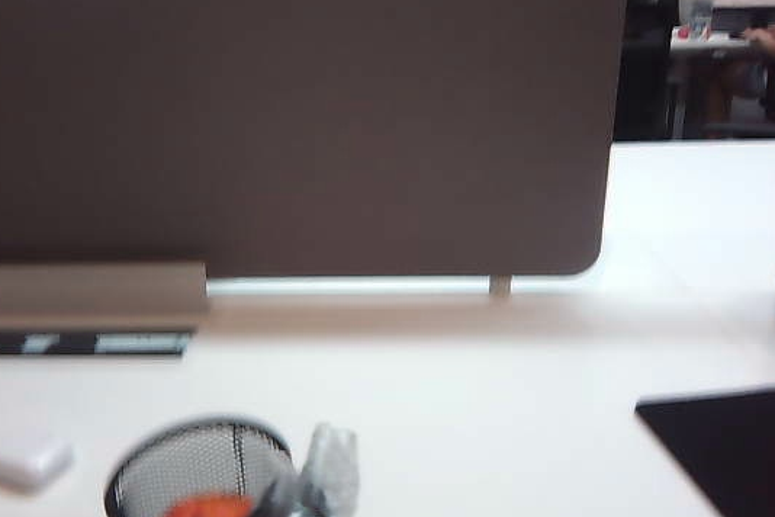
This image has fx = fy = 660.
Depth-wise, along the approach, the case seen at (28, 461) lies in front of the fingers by 24.3 cm.
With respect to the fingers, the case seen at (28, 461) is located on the left.
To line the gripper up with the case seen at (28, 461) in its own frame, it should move 22.7 cm left and 30.1 cm down.
